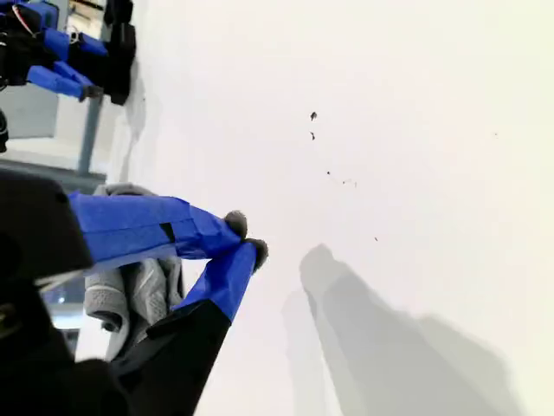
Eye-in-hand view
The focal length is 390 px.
pixel <249, 298> camera depth (mm)	188
sensor-to-pixel <139, 215> distance (mm)	91
pixel <370, 198> distance from viewpoint (mm)	130
depth to pixel <428, 188> (mm)	112
range pixel <427, 375> to pixel <269, 394> (mm)	82
which nearer pixel <427, 375> vs pixel <269, 394>	pixel <427, 375>
pixel <403, 211> camera range (mm)	118
